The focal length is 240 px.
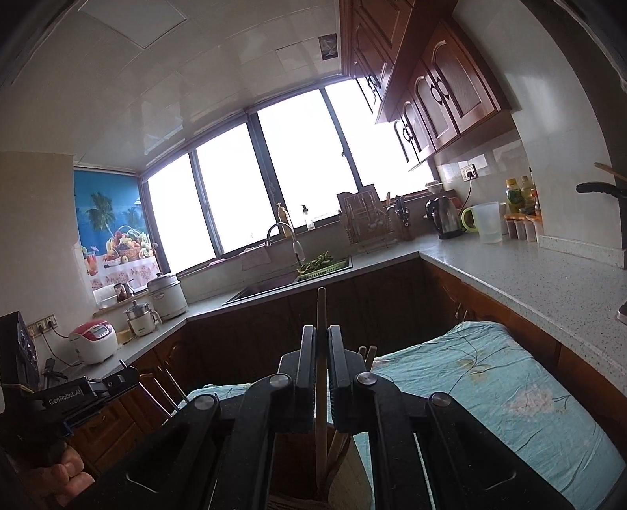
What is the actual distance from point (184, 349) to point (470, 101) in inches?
69.42

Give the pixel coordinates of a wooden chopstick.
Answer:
(321, 311)

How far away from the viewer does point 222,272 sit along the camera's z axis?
173.1cm

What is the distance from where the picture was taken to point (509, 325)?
38.7cm

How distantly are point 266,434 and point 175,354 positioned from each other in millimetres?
1357

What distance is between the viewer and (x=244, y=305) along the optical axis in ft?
3.947

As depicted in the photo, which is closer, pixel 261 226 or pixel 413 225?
pixel 413 225

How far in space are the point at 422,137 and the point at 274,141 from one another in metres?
1.108

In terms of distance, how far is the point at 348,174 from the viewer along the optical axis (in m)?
1.692

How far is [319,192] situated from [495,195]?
3.881ft

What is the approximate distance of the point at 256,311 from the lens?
1.195 m

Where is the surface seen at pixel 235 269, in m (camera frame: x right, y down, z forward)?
(-0.567, 0.100, 1.709)

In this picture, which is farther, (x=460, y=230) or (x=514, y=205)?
(x=460, y=230)

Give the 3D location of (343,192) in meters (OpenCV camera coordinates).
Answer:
(0.211, -0.453, 1.703)

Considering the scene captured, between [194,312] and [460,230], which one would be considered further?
[194,312]

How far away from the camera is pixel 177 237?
6.218 ft

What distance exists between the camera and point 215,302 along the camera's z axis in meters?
1.463

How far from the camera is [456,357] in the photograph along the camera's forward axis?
0.348 m
